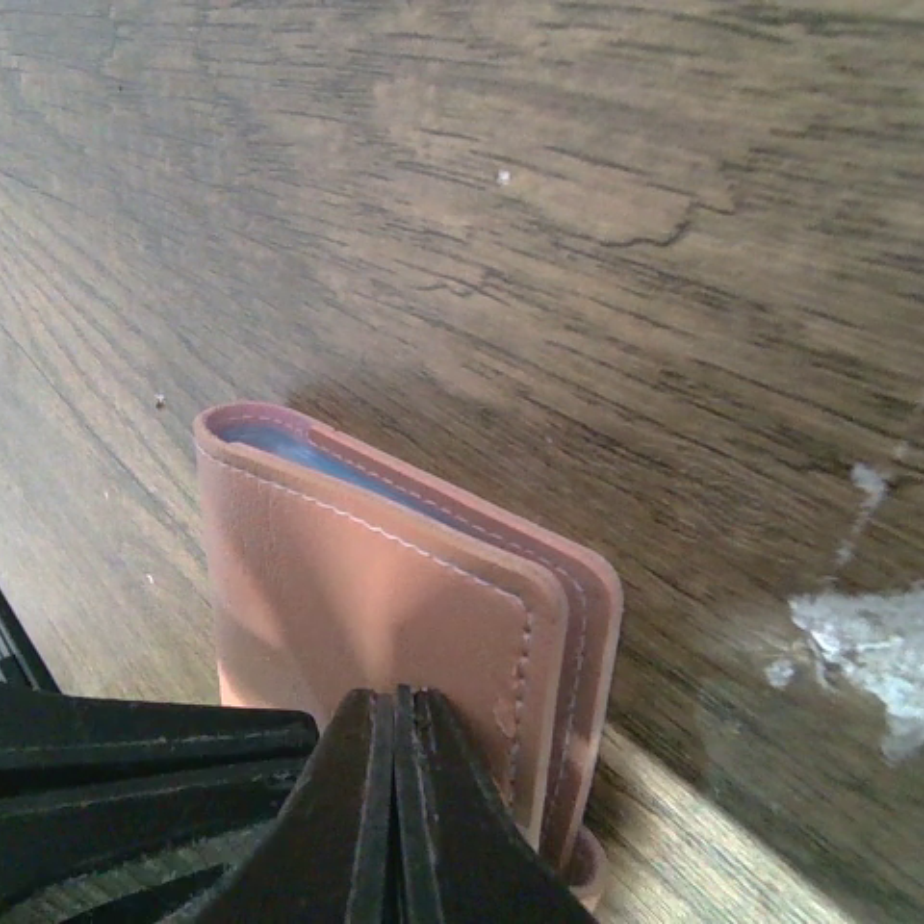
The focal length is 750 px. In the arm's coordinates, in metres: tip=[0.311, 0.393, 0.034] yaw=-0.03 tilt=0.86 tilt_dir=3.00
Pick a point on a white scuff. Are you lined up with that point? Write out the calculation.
White scuff: at (909, 645)
Where the gripper would land, going straight down: (498, 672)
Error right in the picture: about 0.046 m
Error up in the picture: about 0.027 m
Picture right, in the arm's axes = (cos(yaw), sin(yaw)) = (cos(-0.03), sin(-0.03)) = (1.000, -0.030)
Picture up, in the arm's axes = (-sin(yaw), cos(yaw)) = (0.030, 1.000)
Move = error right * picture right + error up * picture up = 0.046 * (1.000, -0.030) + 0.027 * (0.030, 1.000) = (0.047, 0.026) m
New position = tip + move = (0.311, 0.393) + (0.047, 0.026) = (0.358, 0.419) m
Distance to move = sqrt(0.047^2 + 0.026^2) = 0.054 m
Lined up (within 0.02 m)? 0.054 >= 0.02, so no
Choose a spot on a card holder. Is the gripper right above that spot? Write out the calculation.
Card holder: at (360, 572)
Where the gripper would land, going straight down: (498, 672)
Error right in the picture: about -0.010 m
Error up in the picture: about 0.018 m
Picture right, in the arm's axes = (cos(yaw), sin(yaw)) = (cos(-0.03), sin(-0.03)) = (1.000, -0.030)
Picture up, in the arm's axes = (-sin(yaw), cos(yaw)) = (0.030, 1.000)
Move = error right * picture right + error up * picture up = -0.010 * (1.000, -0.030) + 0.018 * (0.030, 1.000) = (-0.009, 0.018) m
New position = tip + move = (0.311, 0.393) + (-0.009, 0.018) = (0.302, 0.411) m
Distance to move = sqrt((-0.009)^2 + 0.018^2) = 0.02012 m
Lined up (within 0.02 m)? 0.02012 >= 0.02, so no
